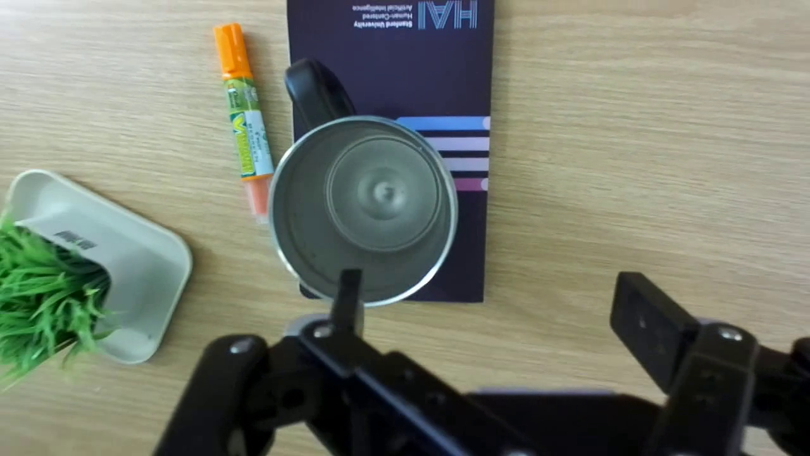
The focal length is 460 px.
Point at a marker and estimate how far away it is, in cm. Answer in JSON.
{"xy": [237, 76], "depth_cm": 30.1}
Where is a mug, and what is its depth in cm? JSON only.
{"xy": [364, 200], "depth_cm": 28.0}
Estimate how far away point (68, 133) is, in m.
0.33
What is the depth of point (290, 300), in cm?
35.1
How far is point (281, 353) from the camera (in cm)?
11.5
